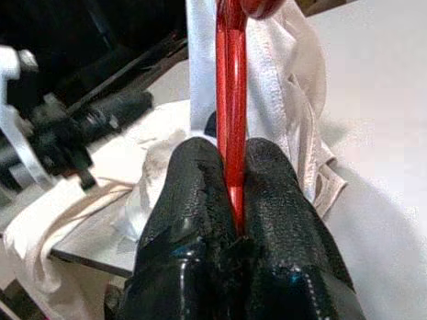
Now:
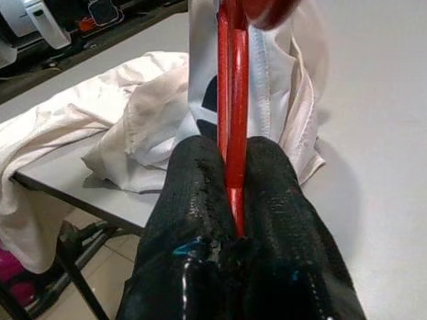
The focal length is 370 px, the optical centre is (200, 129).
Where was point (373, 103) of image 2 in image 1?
[382, 113]
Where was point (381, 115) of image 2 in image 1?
[393, 124]
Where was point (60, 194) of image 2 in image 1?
[95, 264]
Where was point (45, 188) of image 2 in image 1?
[81, 260]
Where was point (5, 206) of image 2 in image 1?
[48, 284]
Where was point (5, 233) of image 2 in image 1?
[54, 310]
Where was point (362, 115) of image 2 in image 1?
[374, 128]
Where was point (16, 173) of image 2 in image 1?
[52, 250]
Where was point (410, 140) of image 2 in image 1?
[426, 144]
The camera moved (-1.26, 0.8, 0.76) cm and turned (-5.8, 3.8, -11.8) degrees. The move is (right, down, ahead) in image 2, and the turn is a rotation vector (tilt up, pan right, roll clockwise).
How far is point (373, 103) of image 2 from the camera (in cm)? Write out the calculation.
In image 1: (382, 113)
Lens distortion: small
Without the rotation = (382, 113) rotated by (5.8, -3.8, 11.8) degrees = (357, 111)
Parallax in x = 357 − 373 = -16 px
Pixels from centre = 357 − 200 = 157 px
Depth = (focal length × move right − pixels from centre × move ahead) / parallax = (370 × (-1.26) − 157 × 0.76) / (-16) = (-466.2 − 119.32) / (-16) = -585.52 / (-16) = 36.6 cm
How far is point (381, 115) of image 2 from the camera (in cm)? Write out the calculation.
In image 1: (393, 124)
Lens distortion: small
Without the rotation = (393, 124) rotated by (5.8, -3.8, 11.8) degrees = (364, 123)
Parallax in x = 364 − 381 = -17 px
Pixels from centre = 364 − 200 = 164 px
Depth = (focal length × move right − pixels from centre × move ahead) / parallax = (370 × (-1.26) − 164 × 0.76) / (-17) = (-466.2 − 124.64) / (-17) = -590.84 / (-17) = 34.8 cm
